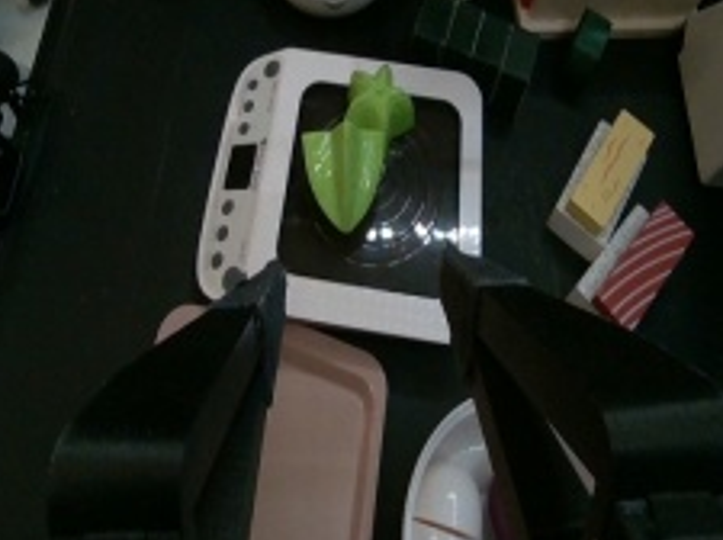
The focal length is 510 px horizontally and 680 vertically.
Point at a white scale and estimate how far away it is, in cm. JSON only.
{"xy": [377, 281], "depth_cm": 31.5}
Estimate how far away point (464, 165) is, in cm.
34.6
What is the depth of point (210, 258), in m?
0.332
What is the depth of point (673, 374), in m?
0.081
